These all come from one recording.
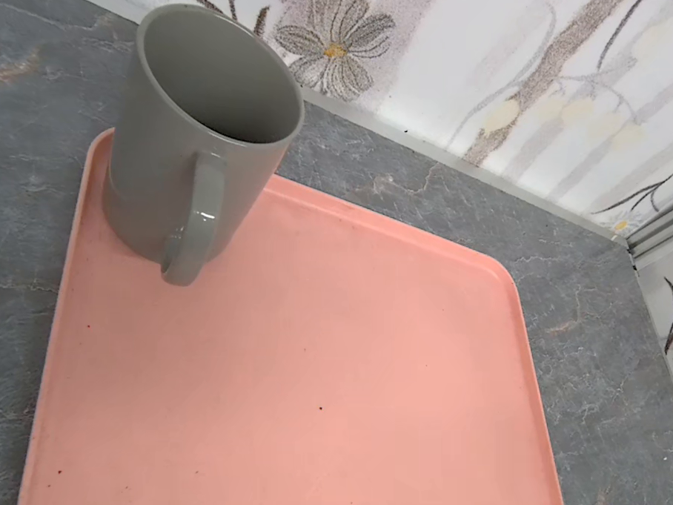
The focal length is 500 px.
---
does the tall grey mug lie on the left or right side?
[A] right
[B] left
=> [B]
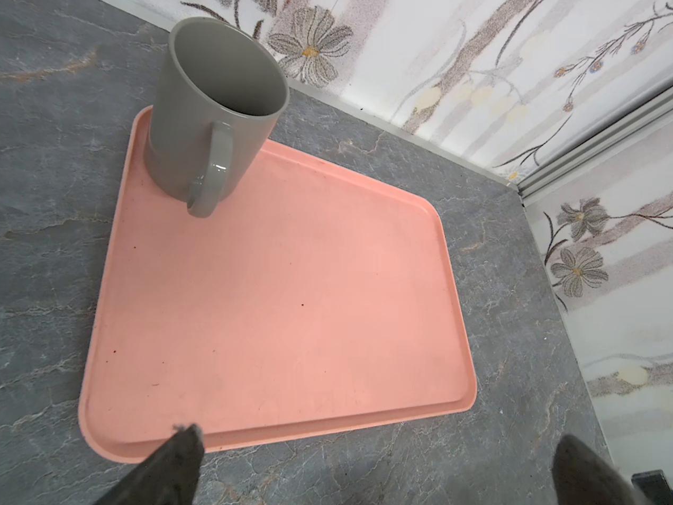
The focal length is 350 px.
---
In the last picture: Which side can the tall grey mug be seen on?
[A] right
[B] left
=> [B]
